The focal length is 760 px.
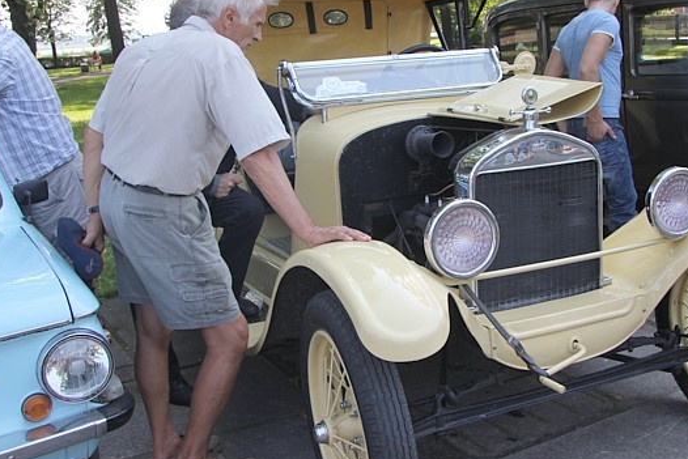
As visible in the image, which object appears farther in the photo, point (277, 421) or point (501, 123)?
point (277, 421)

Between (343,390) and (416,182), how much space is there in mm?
1036

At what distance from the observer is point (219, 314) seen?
115 inches

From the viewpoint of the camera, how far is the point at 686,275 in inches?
131

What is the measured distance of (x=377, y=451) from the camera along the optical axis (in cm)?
242

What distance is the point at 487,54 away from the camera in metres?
4.21

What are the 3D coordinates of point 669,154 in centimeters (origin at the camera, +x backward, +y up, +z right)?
(-557, 56, 243)

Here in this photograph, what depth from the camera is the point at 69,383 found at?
2569 millimetres

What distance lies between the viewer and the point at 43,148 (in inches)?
155

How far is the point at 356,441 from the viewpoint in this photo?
2.72m

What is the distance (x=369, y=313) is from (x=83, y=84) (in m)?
27.1

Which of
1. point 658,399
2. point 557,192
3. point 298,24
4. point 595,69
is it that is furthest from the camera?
point 298,24

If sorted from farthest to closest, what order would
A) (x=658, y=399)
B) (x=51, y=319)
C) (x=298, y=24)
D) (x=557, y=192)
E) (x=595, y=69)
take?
(x=298, y=24)
(x=595, y=69)
(x=658, y=399)
(x=557, y=192)
(x=51, y=319)

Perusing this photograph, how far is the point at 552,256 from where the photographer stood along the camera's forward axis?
10.0 ft

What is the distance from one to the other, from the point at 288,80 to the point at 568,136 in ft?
4.63

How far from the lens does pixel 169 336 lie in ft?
10.5

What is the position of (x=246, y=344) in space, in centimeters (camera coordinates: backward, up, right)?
(-310, -46, -39)

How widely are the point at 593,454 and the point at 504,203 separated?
3.70ft

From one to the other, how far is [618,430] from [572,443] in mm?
240

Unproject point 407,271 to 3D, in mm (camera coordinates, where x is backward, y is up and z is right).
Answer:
(-2608, -144, 219)

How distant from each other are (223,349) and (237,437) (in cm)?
70

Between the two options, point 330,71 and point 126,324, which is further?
point 126,324
